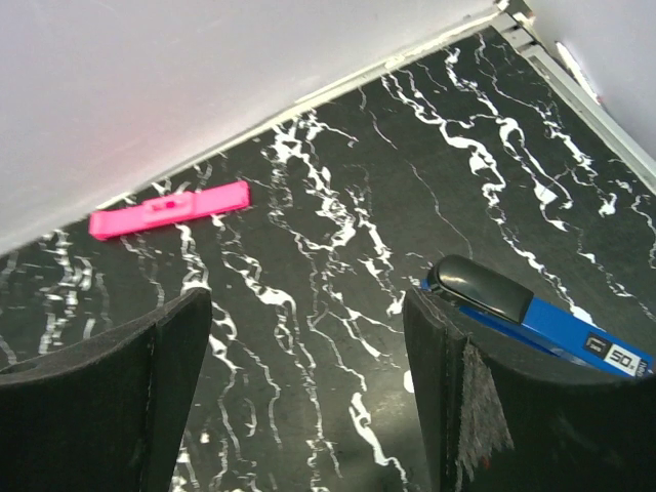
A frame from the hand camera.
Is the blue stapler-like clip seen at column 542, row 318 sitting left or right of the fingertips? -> right
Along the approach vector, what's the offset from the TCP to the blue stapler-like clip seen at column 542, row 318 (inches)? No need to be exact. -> 2 inches
